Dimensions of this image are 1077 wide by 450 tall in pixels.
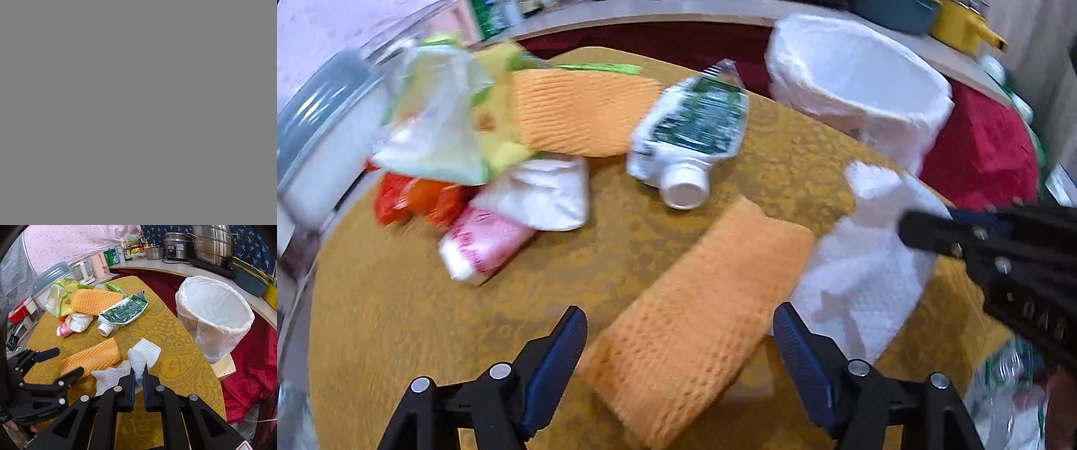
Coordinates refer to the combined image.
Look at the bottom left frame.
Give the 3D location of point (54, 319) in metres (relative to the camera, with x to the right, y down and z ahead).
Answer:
(-0.400, -0.101, 0.379)

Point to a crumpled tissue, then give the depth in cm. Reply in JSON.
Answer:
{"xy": [79, 320], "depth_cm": 23.0}

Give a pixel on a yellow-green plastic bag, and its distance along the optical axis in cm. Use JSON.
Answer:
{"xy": [60, 299], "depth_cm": 18.4}

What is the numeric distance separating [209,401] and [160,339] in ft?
0.462

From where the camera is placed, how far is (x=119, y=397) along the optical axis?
7.1 centimetres

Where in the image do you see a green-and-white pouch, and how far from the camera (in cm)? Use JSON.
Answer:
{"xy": [121, 313], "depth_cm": 24.2}

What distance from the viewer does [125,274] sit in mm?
772

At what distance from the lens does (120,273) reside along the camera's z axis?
31.31 inches

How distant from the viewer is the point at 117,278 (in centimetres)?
73.1

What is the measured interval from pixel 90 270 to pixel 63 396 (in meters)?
1.013

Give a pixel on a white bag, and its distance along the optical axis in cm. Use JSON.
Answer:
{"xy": [215, 311], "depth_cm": 35.2}

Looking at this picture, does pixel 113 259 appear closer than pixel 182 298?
No

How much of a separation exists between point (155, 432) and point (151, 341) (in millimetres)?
158

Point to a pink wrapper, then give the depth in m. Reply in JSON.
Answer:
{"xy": [63, 330], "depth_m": 0.238}

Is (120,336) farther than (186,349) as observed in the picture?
Yes

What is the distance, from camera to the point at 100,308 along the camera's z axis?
253 mm

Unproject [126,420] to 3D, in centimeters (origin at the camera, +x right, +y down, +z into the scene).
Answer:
(-1.7, 11.1, 12.0)

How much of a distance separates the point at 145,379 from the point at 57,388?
0.324ft

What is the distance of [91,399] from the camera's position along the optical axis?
0.211ft

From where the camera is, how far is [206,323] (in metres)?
0.194

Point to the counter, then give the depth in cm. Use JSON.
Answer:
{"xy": [173, 268], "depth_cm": 44.5}

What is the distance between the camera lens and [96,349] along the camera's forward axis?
0.186 meters
